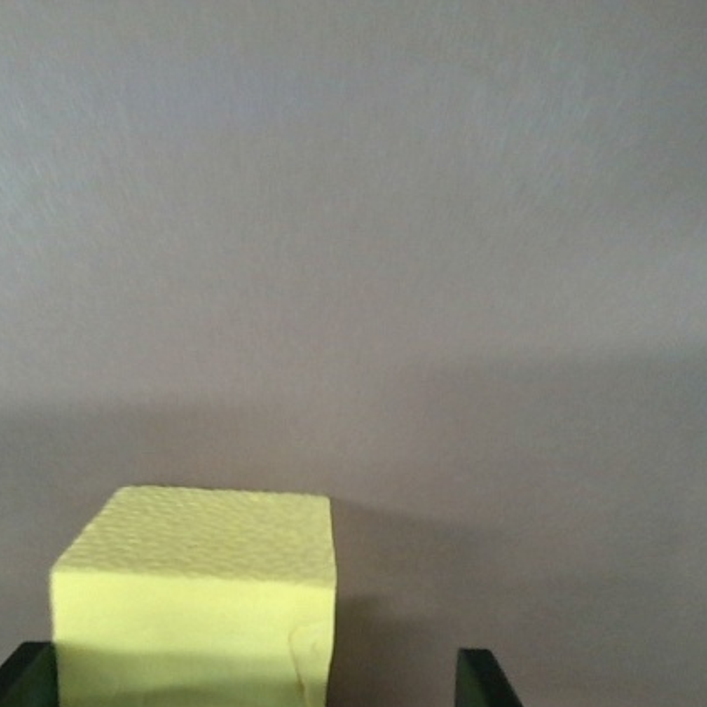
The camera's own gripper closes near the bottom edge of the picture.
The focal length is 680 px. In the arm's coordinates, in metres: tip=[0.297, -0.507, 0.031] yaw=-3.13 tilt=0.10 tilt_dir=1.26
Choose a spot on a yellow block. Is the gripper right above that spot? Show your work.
Yellow block: at (198, 672)
Spot straight below the gripper: (258, 682)
Gap right in the image ≈ -0.010 m
Gap up in the image ≈ 0.015 m
Image right, in the arm's axes = (cos(yaw), sin(yaw)) = (cos(-3.13), sin(-3.13)) = (-1.000, -0.012)
Image up, in the arm's axes = (-sin(yaw), cos(yaw)) = (0.012, -1.000)
Move = gap right * image right + gap up * image up = -0.010 * (-1.000, -0.012) + 0.015 * (0.012, -1.000) = (0.010, -0.015) m
Goal = tip + move = (0.297, -0.507) + (0.010, -0.015) = (0.307, -0.522) m
Distance to move = sqrt(0.010^2 + (-0.015)^2) = 0.018 m
Lined up (within 0.02 m)? 0.018 < 0.02, so yes
